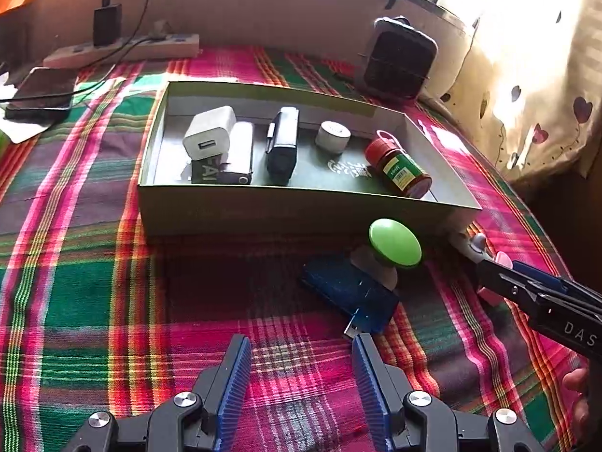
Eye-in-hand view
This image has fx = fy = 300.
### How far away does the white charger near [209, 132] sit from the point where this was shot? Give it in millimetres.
178 mm, roughly.

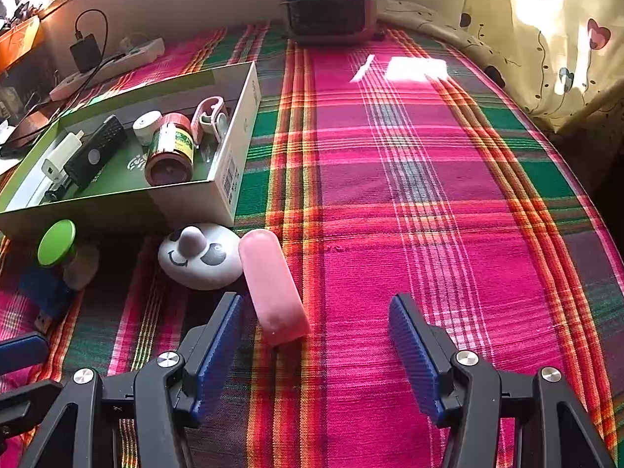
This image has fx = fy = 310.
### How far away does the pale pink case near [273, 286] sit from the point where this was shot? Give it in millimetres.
114 mm, roughly.

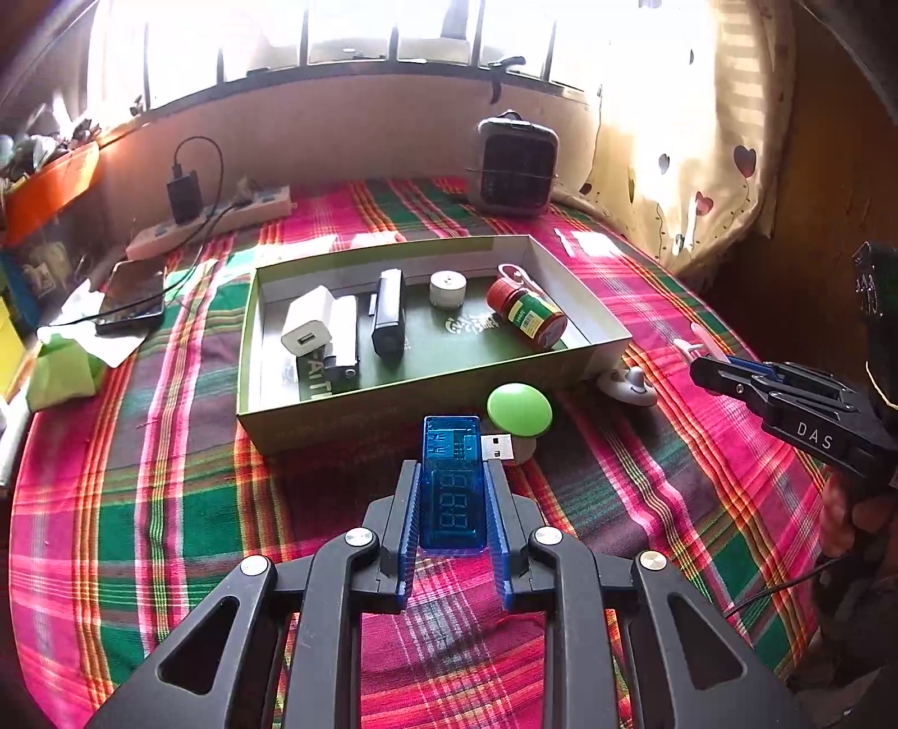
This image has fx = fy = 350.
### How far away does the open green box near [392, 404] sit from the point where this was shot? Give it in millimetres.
170 mm, roughly.

